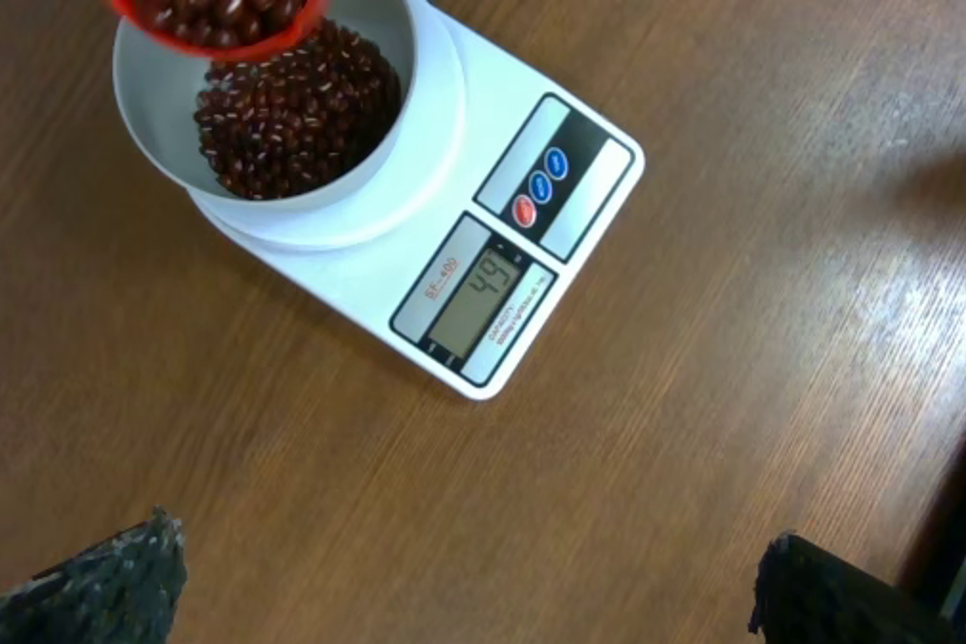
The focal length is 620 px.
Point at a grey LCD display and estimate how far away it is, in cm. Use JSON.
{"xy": [493, 276], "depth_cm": 30.1}
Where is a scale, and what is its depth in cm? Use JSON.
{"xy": [455, 247], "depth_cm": 29.9}
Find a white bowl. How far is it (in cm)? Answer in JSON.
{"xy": [159, 75], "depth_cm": 26.1}
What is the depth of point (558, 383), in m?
0.314
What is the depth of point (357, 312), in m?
0.294
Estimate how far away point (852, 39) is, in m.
0.334
